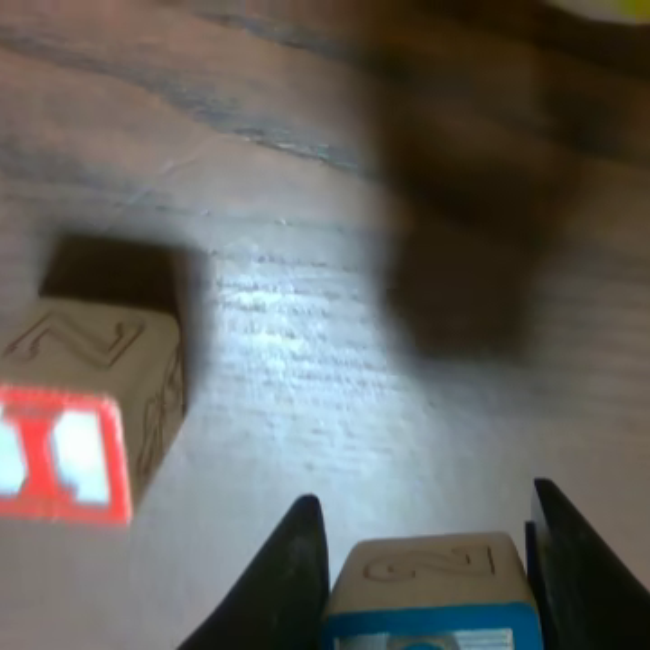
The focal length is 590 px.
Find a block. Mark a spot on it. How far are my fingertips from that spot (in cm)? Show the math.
Where the fingertips would meet: pixel (408, 537), depth ≈ 9.5 cm
Block: pixel (434, 593), depth ≈ 7.9 cm
Forward = object depth - fingertip depth = 7.9 - 9.5 = -1.6 cm
Right of the fingertips ≈ 0.4 cm
Down from the fingertips ≈ 0.2 cm
Total distance = sqrt(forward^2 + right^2 + down^2) = sqrt((-1.6)^2 + 0.4^2 + 0.2^2) = 1.7 cm
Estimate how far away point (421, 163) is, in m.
0.107
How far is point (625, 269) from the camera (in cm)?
11.8
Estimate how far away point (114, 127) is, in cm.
10.4
